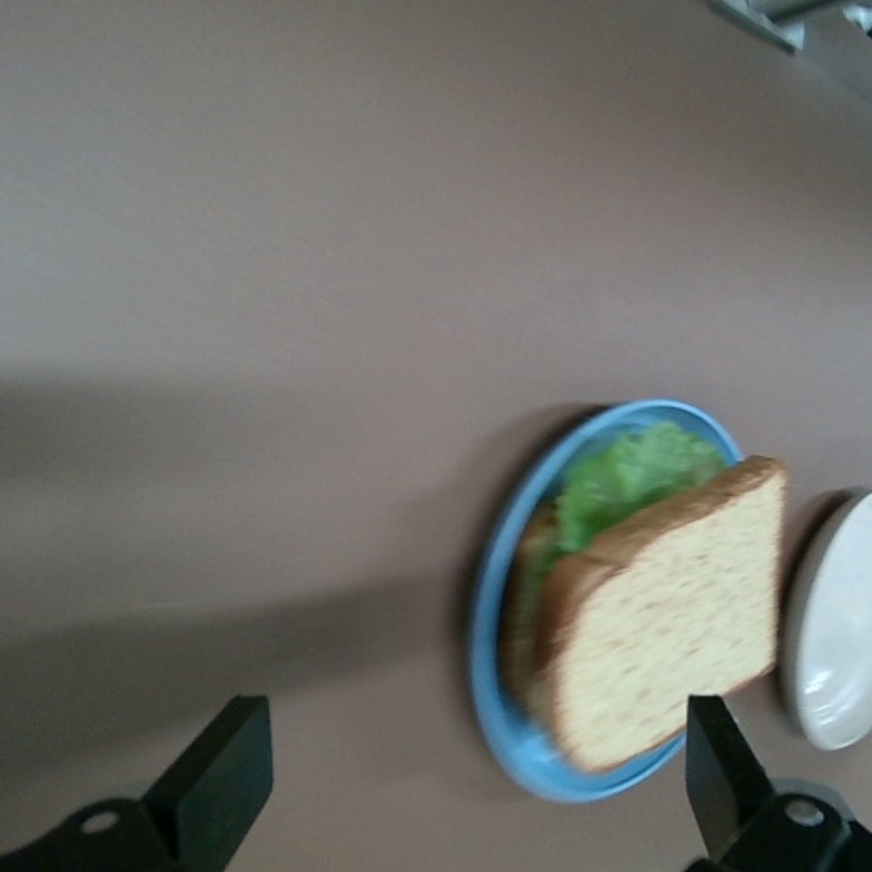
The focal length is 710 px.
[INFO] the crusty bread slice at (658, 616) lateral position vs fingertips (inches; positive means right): 3
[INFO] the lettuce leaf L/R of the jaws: right
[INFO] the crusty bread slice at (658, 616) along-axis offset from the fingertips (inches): 5
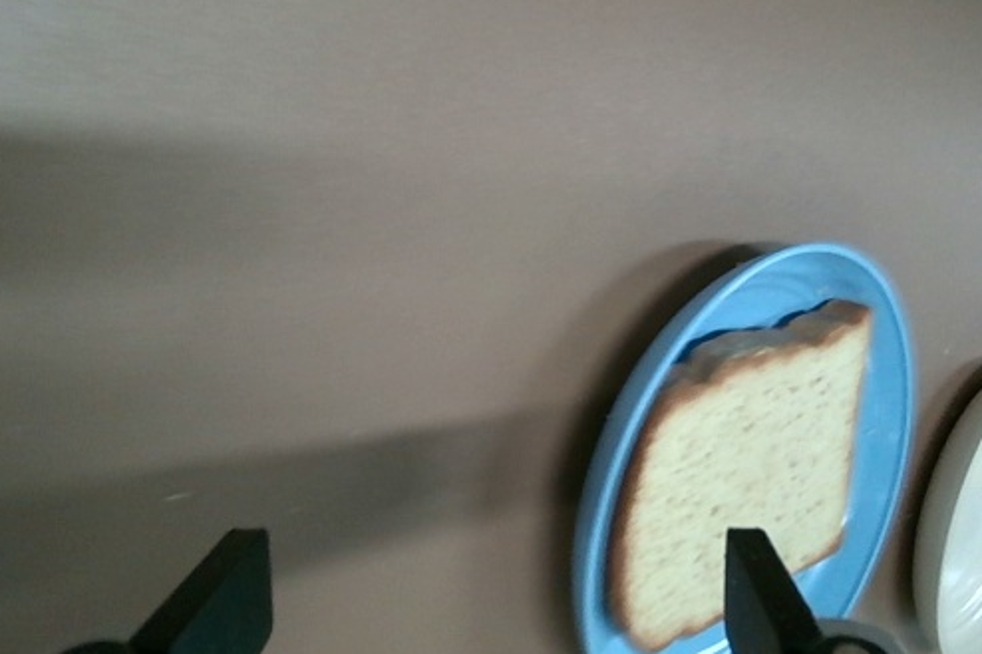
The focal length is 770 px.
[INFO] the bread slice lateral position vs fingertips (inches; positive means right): 3
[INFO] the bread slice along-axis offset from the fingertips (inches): 5
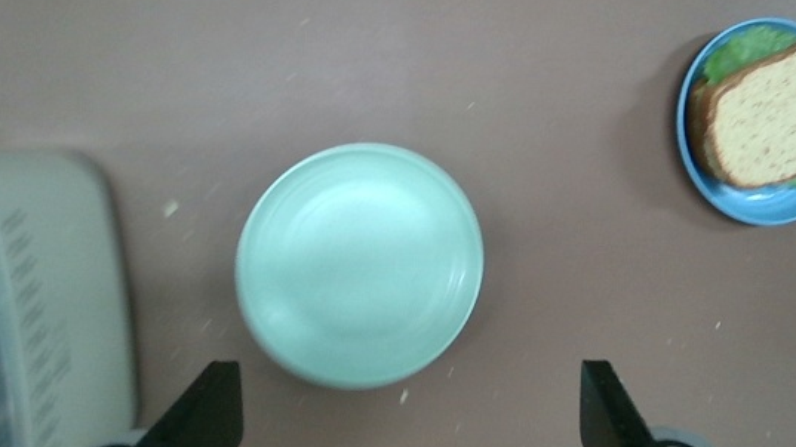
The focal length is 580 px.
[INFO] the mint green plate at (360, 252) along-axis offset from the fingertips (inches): 13
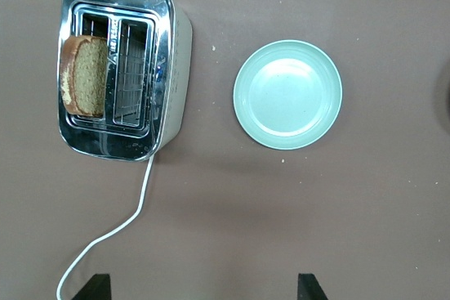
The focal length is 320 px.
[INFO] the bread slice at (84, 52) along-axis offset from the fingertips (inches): 10
